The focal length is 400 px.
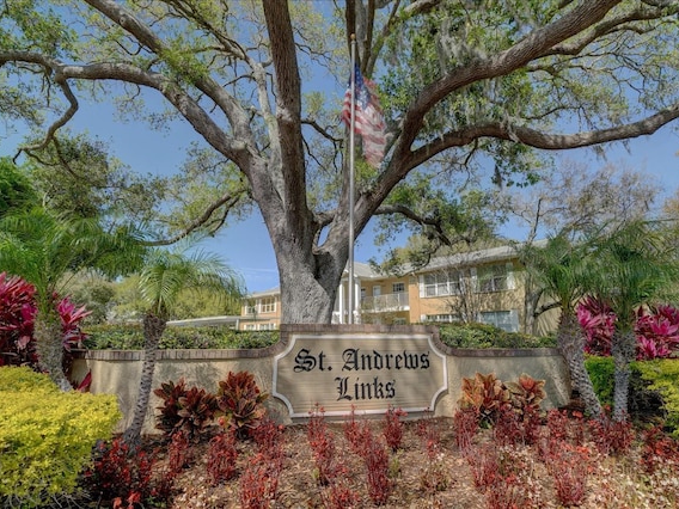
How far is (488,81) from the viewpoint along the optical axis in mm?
8558

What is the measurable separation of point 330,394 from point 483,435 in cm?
207

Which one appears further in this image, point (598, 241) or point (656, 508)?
point (598, 241)

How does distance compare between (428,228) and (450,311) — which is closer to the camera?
(428,228)

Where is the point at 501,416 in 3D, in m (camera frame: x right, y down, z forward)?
(2.17, 2.16, 5.33)

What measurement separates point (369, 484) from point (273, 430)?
4.73 ft

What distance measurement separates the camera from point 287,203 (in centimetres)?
748

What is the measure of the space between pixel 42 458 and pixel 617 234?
6.84 metres

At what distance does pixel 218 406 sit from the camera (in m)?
4.76

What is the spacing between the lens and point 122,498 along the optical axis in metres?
3.20

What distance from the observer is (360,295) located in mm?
30084

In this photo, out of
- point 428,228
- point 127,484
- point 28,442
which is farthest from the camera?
point 428,228

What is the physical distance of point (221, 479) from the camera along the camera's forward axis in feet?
12.1

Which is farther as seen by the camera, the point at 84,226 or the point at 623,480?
the point at 84,226

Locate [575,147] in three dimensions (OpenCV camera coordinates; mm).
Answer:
(4728, -2141, 7970)

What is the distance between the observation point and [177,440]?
3.87 m

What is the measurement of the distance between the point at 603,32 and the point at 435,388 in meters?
8.08

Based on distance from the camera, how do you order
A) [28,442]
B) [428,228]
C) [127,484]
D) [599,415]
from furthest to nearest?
1. [428,228]
2. [599,415]
3. [127,484]
4. [28,442]

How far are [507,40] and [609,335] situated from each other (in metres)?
6.08

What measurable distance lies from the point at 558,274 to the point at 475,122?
4335 millimetres

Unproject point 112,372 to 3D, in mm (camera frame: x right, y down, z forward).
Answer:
(-2946, 1533, 5222)

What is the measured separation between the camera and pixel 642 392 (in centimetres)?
630

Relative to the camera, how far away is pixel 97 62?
9396 millimetres
